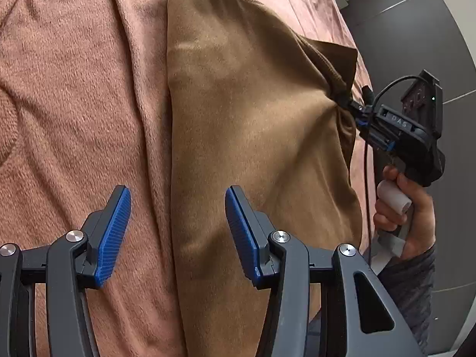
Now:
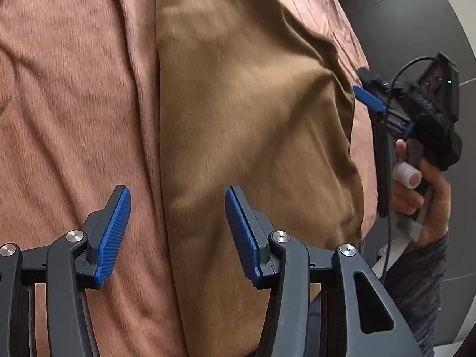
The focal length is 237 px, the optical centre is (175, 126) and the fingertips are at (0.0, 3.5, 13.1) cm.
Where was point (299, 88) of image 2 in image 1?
[307, 122]
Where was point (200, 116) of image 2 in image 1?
[212, 160]
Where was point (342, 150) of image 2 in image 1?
[343, 179]
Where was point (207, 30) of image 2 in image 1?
[221, 67]
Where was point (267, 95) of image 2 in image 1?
[277, 132]
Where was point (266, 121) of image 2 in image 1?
[275, 159]
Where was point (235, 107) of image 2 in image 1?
[246, 148]
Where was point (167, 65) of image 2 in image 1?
[180, 108]
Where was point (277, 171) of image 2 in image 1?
[281, 209]
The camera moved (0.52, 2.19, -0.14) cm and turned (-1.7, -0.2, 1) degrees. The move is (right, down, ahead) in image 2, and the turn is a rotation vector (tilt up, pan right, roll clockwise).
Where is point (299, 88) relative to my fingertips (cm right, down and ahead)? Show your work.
Same point in image 1: (307, 122)
Lens distortion: too large to triangulate
Depth by eye ≈ 19.0 cm
Right of the camera ≈ 11.1 cm
Down from the camera ≈ -3.4 cm
Offset = (right, down, depth) - fingertips = (11.1, -3.4, 19.0) - (0.0, 3.5, 13.1) = (11.1, -6.9, 5.9) cm
Between the fingers? no
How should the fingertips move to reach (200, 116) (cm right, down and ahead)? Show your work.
Same point in image 1: (212, 160)
Lens distortion: small
With the camera's turn undone = (212, 160) rotated by (1.7, 0.2, -1) degrees = (213, 152)
Shift in y = 152 - 116 = 36 px
Pixels from centre = 152 - 126 = 26 px
Depth = (focal length · move down - pixels from centre · move ahead) / shift = (237 · 2.19 - 26 · (-0.14)) / 36 = (519.03 - (-3.64)) / 36 = 522.67 / 36 = 14.5 cm
Right of the camera = (x - centre x) · depth / focal length = (200 - 175) · 14.5 / 237 = 1.5 cm
Down from the camera = (y - centre y) · depth / focal length = (116 - 126) · 14.5 / 237 = -0.6 cm
Offset = (right, down, depth) - fingertips = (1.5, -0.6, 14.5) - (0.0, 3.5, 13.1) = (1.5, -4.1, 1.4) cm
Between the fingers? no
